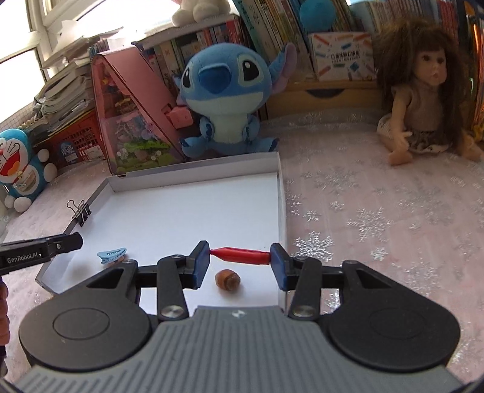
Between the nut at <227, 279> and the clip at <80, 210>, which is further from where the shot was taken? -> the clip
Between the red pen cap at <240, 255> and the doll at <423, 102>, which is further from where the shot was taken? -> the doll
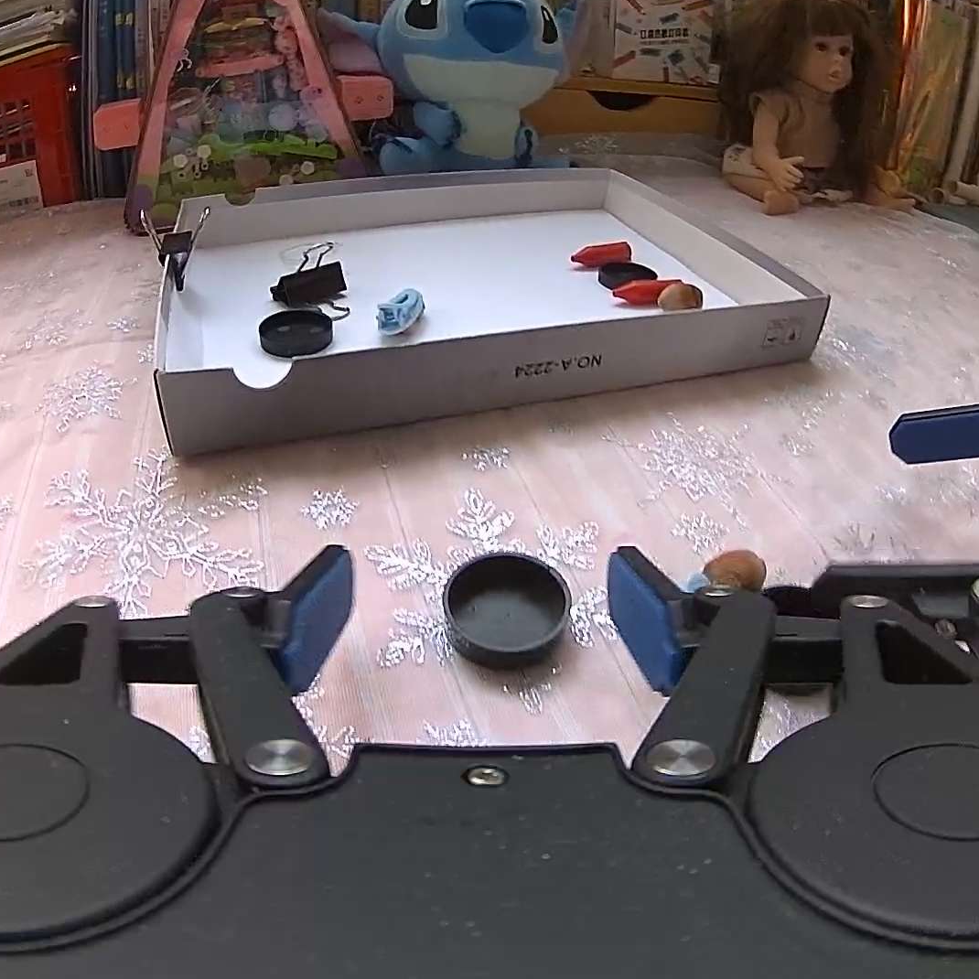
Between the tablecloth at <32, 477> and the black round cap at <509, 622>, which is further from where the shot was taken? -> the tablecloth
